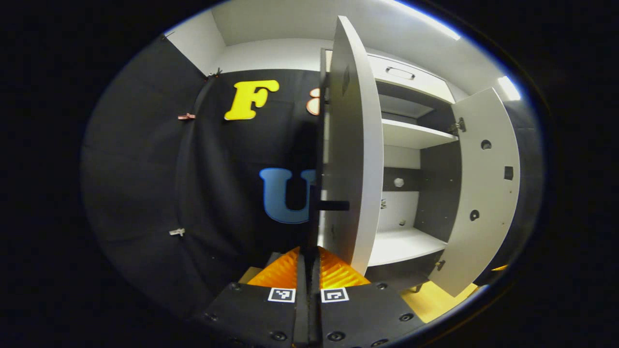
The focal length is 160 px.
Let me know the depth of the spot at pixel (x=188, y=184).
59.5 cm
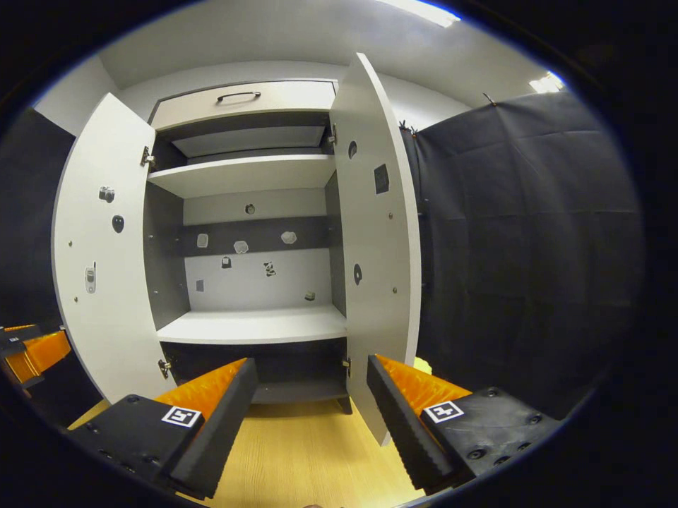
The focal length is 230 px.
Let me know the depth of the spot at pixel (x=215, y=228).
70.1 cm
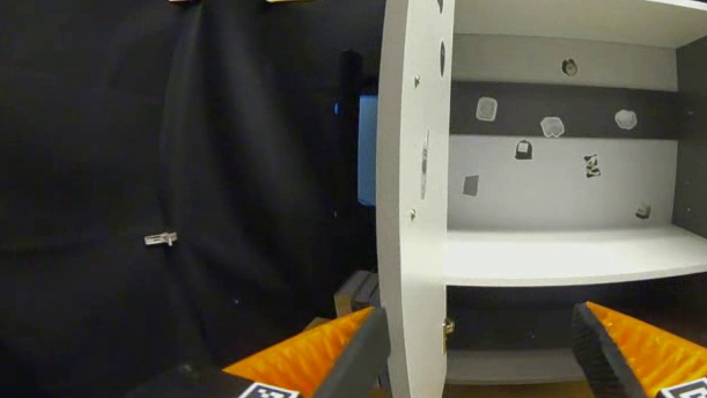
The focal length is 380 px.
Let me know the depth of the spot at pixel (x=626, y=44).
47.3 cm
